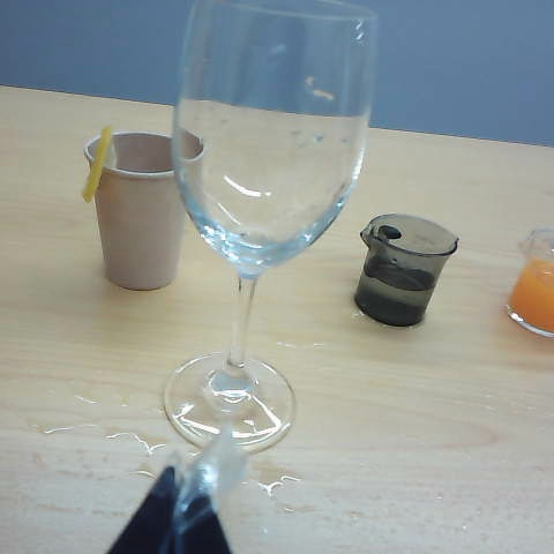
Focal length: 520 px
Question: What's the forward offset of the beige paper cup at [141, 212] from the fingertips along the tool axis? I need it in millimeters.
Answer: 244mm

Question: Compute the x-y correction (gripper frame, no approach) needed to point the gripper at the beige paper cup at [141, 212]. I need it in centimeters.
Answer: Left by 5.0cm, down by 4.5cm

